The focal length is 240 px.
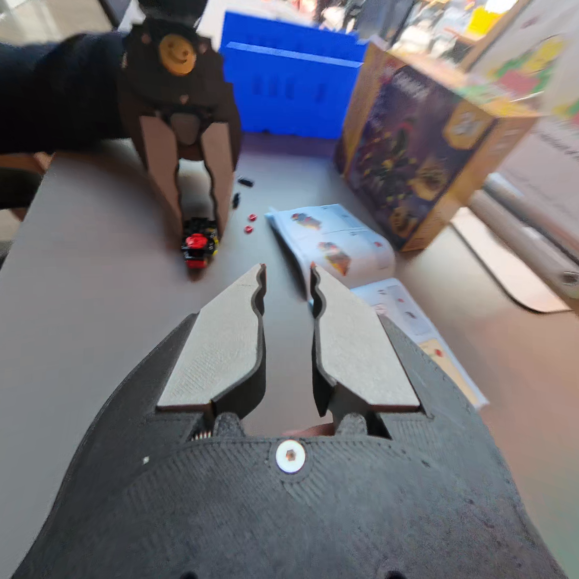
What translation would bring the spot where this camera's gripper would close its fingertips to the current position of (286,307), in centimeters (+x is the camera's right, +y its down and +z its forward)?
(-0.2, 3.0, 6.9)

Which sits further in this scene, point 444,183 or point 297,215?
point 297,215

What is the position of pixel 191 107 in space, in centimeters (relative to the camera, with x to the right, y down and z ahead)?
(-8.4, -15.7, 20.9)

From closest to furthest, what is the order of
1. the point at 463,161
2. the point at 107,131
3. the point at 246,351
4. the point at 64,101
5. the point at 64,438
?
the point at 246,351 < the point at 64,438 < the point at 463,161 < the point at 64,101 < the point at 107,131

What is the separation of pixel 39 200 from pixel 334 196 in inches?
13.02

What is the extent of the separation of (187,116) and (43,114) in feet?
0.56

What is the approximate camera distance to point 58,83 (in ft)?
0.79

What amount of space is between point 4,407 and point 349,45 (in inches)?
27.41

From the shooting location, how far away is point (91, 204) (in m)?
0.26

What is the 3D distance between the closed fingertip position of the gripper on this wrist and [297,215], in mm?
150

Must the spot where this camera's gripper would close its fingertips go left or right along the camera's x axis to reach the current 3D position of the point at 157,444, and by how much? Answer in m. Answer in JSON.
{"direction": "left", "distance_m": 0.029}

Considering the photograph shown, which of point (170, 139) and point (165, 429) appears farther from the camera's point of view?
point (170, 139)

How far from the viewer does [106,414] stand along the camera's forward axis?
6.1 centimetres

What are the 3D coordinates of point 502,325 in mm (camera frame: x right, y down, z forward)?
(217, 36, 248)

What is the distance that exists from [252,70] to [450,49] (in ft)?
7.99

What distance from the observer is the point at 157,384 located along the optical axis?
0.07m

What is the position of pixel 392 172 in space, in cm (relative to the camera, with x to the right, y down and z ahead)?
(11.5, -13.2, 27.3)

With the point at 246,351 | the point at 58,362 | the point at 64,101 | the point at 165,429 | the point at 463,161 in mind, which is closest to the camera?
the point at 165,429

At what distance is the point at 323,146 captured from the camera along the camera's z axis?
0.41 metres

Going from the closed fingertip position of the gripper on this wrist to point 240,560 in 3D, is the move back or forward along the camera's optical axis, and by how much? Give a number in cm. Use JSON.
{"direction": "back", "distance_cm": 11.5}

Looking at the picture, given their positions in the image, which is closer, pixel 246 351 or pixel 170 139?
pixel 246 351

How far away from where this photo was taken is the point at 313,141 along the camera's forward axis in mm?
417

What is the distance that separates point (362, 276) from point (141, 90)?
24.5 cm

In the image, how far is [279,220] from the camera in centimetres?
27.1

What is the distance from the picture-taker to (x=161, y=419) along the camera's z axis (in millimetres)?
60

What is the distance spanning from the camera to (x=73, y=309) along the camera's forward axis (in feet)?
0.63
